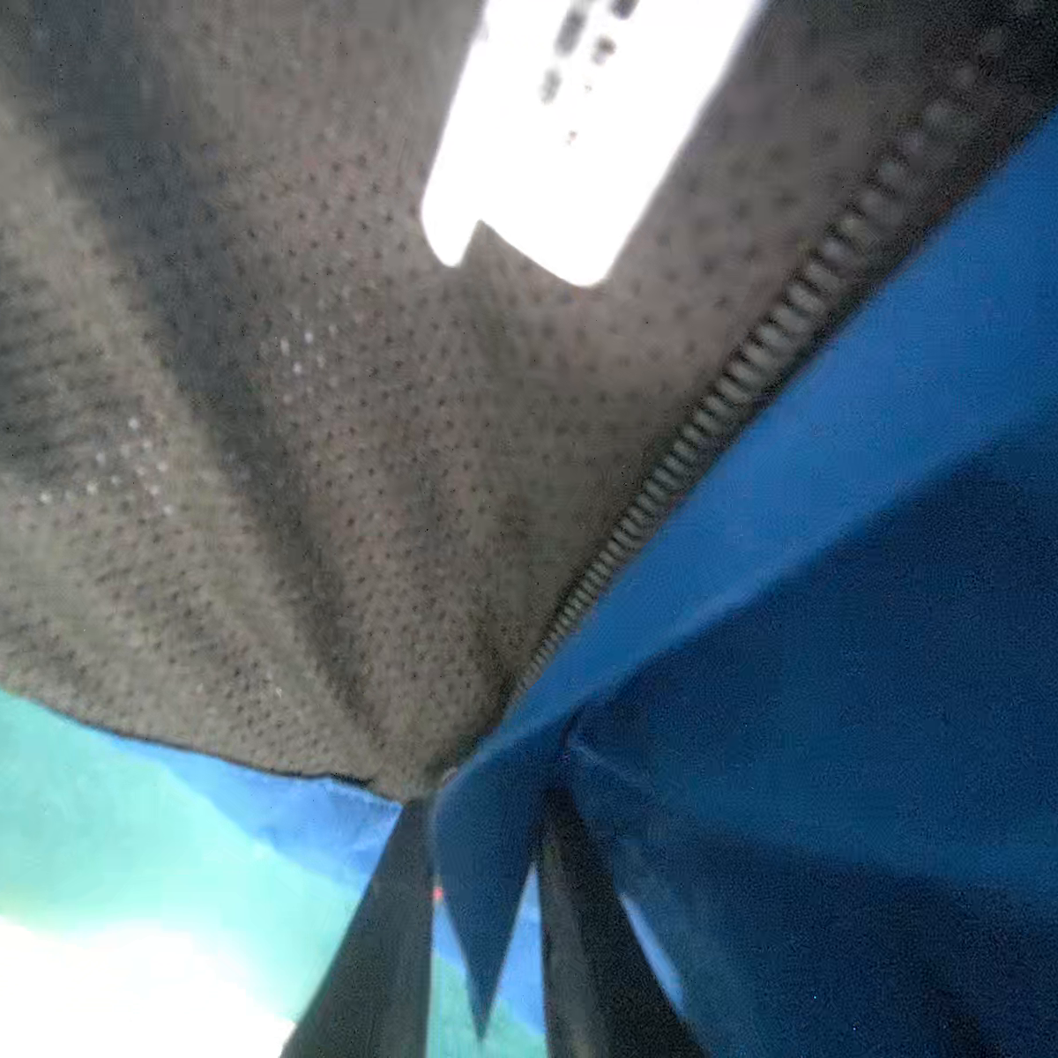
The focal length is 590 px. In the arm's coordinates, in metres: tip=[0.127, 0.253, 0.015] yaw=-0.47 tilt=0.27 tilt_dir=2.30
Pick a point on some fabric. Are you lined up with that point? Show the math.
Fabric: at (45, 302)
Spot straight below the gripper: (465, 832)
Offset right in the picture ~ -0.038 m
Offset up in the picture ~ 0.076 m
Picture right, in the arm's axes = (cos(yaw), sin(yaw)) = (cos(-0.47), sin(-0.47)) = (0.892, -0.453)
Picture up, in the arm's axes = (-sin(yaw), cos(yaw)) = (0.453, 0.892)
Move = offset right * picture right + offset up * picture up = -0.038 * (0.892, -0.453) + 0.076 * (0.453, 0.892) = (0.001, 0.085) m
Target = tip + move = (0.127, 0.253) + (0.001, 0.085) = (0.128, 0.338) m
Distance to move = sqrt(0.001**2 + 0.085**2) = 0.085 m
Lined up (within 0.02 m)? 0.085 >= 0.02, so no
